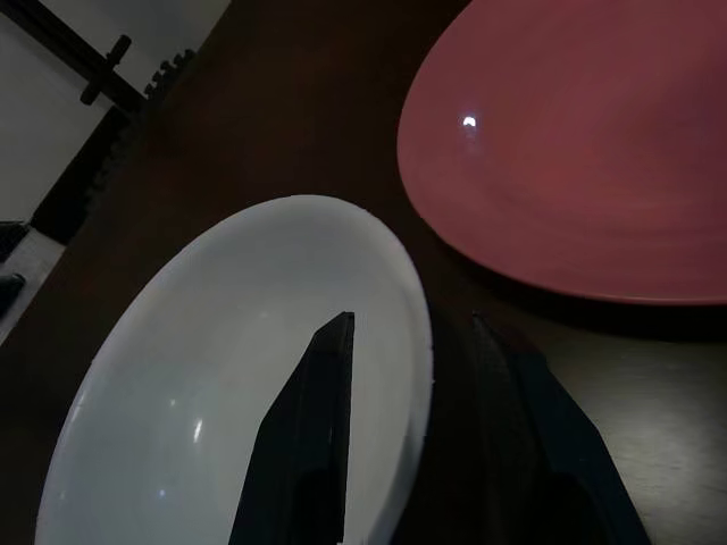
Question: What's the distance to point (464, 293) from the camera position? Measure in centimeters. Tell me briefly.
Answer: Point (464, 293) is at a depth of 17.7 centimeters.

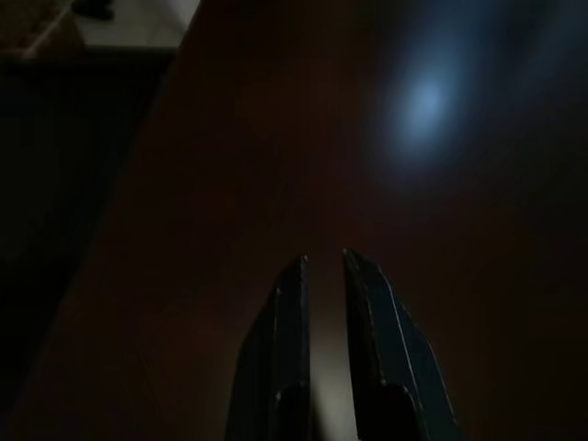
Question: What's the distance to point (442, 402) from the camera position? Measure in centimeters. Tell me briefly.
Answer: Point (442, 402) is at a depth of 6.2 centimeters.

